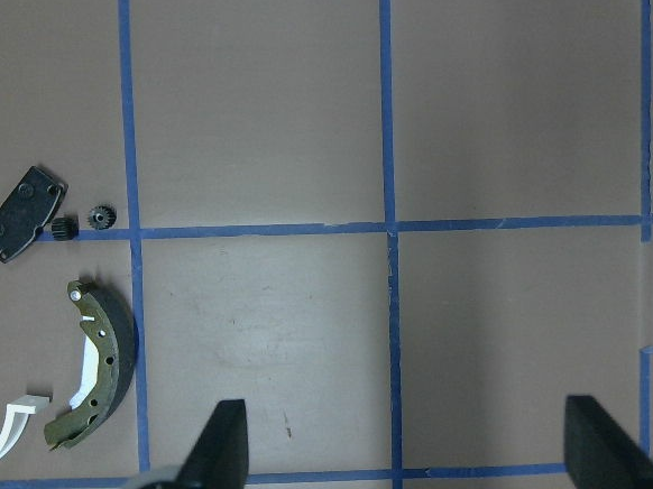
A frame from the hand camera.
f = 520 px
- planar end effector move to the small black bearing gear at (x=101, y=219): left: 25.6 cm, up: 2.3 cm
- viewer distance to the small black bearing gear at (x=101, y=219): 48.1 cm
